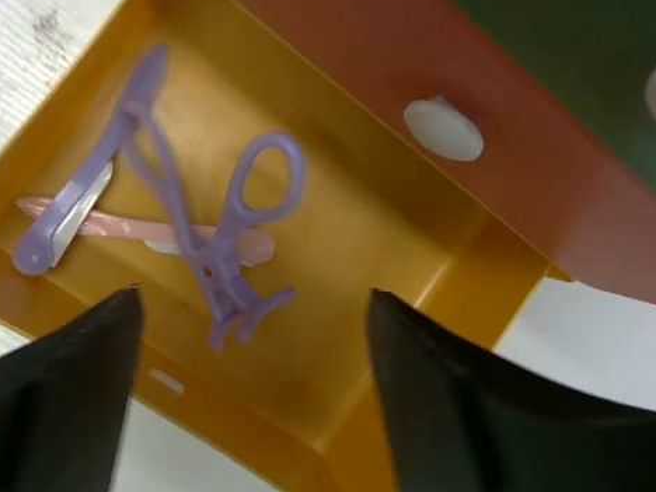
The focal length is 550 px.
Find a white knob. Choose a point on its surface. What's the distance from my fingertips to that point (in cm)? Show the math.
Where the fingertips would meet: pixel (251, 299), depth ~ 14.9 cm
White knob: pixel (443, 129), depth ~ 13.8 cm
Ahead = object depth - fingertip depth = 13.8 - 14.9 = -1.1 cm
Right of the fingertips ~ 4.8 cm
Down from the fingertips ~ -4.4 cm
Distance = sqrt(ahead**2 + right**2 + down**2) = sqrt((-1.1)**2 + 4.8**2 + (-4.4)**2) = 6.6 cm
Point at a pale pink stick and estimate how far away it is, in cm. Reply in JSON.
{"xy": [110, 224], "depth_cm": 23.0}
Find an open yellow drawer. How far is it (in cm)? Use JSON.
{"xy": [397, 253], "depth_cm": 26.2}
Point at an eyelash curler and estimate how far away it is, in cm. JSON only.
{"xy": [229, 217], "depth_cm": 24.2}
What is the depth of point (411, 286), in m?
0.26
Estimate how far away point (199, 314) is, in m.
0.24
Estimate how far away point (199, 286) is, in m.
0.24
